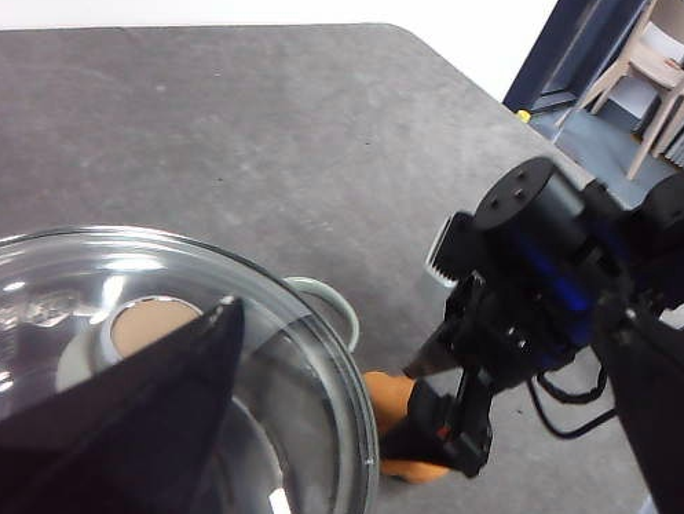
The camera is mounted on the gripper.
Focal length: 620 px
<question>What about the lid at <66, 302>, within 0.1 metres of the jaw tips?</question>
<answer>No</answer>
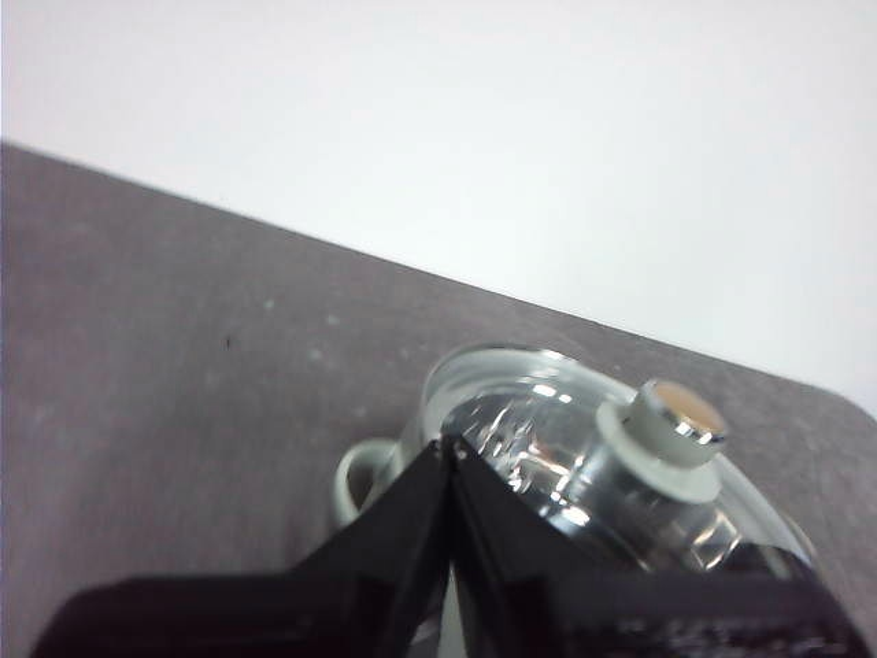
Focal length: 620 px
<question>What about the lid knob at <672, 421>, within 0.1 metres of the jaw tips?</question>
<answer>No</answer>
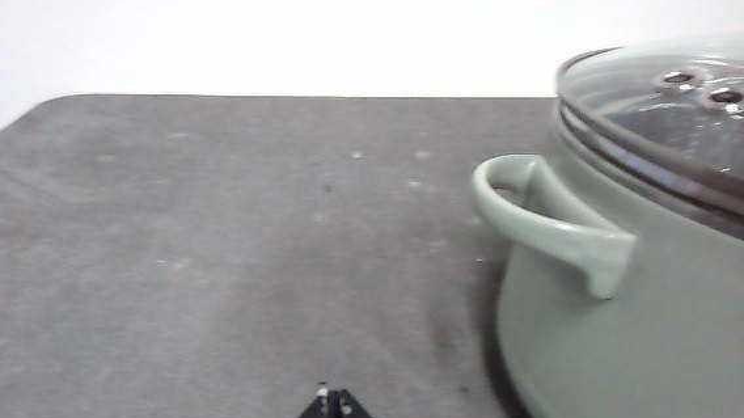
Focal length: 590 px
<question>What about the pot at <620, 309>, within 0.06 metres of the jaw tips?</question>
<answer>No</answer>
